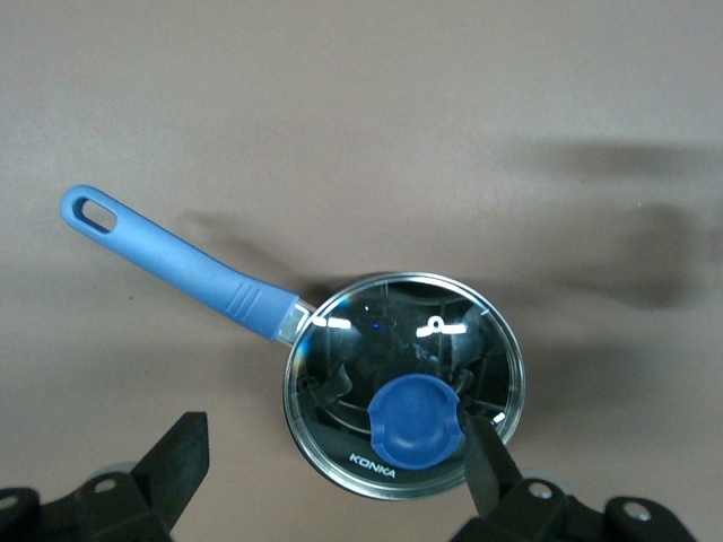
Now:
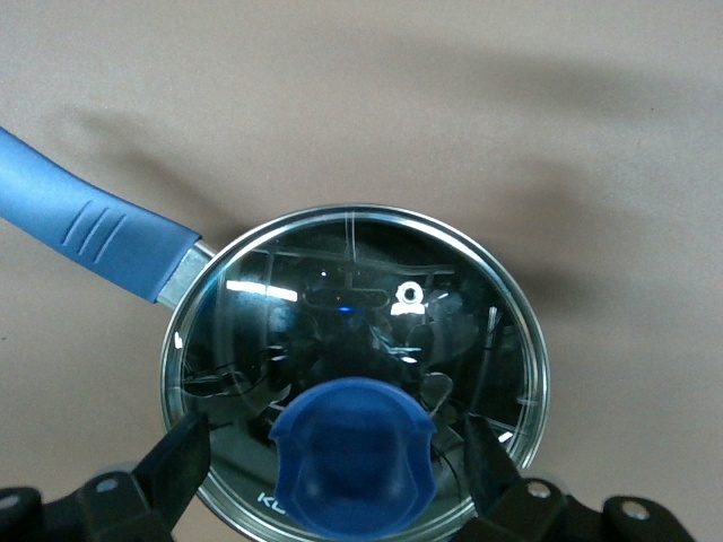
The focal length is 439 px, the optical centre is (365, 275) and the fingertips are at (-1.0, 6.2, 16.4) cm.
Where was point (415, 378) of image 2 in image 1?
[444, 374]
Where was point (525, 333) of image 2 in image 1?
[505, 345]
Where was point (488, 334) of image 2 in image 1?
[483, 347]
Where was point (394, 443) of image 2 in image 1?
[436, 411]
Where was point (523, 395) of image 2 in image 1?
[509, 384]
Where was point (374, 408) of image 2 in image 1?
[425, 391]
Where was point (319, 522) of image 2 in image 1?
[396, 458]
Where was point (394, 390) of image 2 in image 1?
[437, 379]
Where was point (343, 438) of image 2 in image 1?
[408, 409]
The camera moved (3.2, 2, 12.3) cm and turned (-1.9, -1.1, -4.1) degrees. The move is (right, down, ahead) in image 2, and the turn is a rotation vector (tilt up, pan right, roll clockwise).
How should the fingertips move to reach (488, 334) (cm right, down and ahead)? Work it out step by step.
In image 1: (483, 347)
Lens distortion: small
Without the rotation = (483, 347) rotated by (1.9, 1.1, 4.1) degrees = (486, 341)
Shift in y = 341 - 334 = 7 px, too small to triangulate
Depth by eye: about 18.4 cm
Right of the camera = (x - centre x) * depth / focal length = (488 - 365) * 18.4 / 439 = 5.2 cm
Down from the camera = (y - centre y) * depth / focal length = (334 - 275) * 18.4 / 439 = 2.5 cm
Offset = (right, down, depth) - fingertips = (5.2, 2.5, 18.4) - (-1.0, 6.2, 16.4) = (6.2, -3.7, 2.0) cm
Between the fingers? no
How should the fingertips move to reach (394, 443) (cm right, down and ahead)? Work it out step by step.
In image 1: (436, 411)
Lens distortion: small
Without the rotation = (436, 411) rotated by (1.9, 1.1, 4.1) degrees = (435, 401)
Shift in y = 401 - 443 = -42 px
Pixels from centre = 401 - 275 = 126 px
Depth = (focal length * move down - pixels from centre * move ahead) / shift = (439 * 2 - 126 * 12.3) / (-42) = (878 - 1549.8) / (-42) = -671.8 / (-42) = 16.0 cm
Right of the camera = (x - centre x) * depth / focal length = (394 - 365) * 16.0 / 439 = 1.1 cm
Down from the camera = (y - centre y) * depth / focal length = (443 - 275) * 16.0 / 439 = 6.1 cm
Offset = (right, down, depth) - fingertips = (1.1, 6.1, 16.0) - (-1.0, 6.2, 16.4) = (2.1, -0.1, -0.4) cm
Between the fingers? maybe
